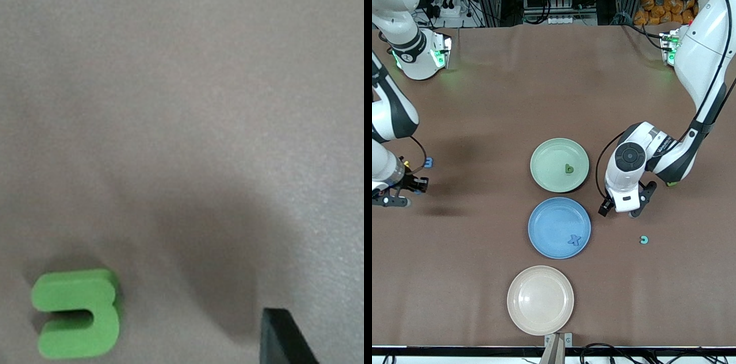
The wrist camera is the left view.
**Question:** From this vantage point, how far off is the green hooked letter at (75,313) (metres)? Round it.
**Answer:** 0.16 metres

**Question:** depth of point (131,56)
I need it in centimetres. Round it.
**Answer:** 14 centimetres

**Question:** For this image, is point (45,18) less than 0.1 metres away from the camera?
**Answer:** No

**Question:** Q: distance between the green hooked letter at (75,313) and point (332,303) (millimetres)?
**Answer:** 76 millimetres

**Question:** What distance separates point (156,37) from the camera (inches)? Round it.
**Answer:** 6 inches

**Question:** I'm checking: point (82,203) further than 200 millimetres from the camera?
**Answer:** No

